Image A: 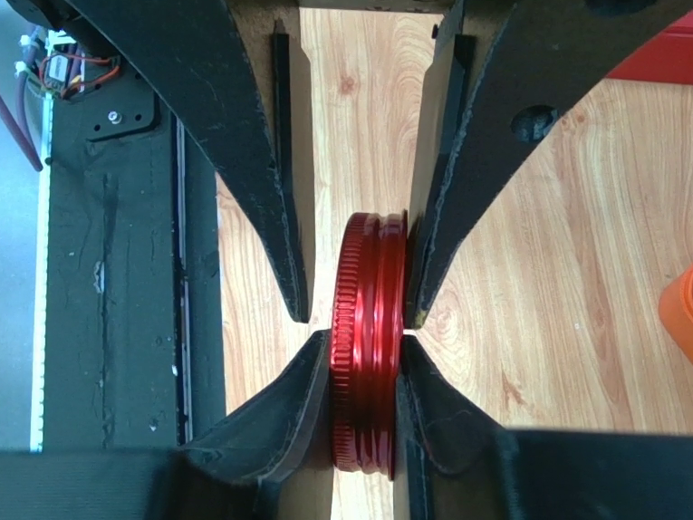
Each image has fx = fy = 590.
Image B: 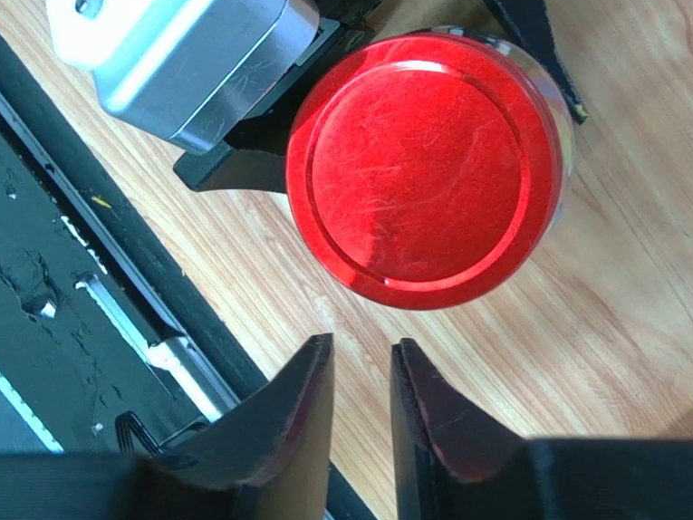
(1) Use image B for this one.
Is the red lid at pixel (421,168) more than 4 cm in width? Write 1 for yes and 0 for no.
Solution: 1
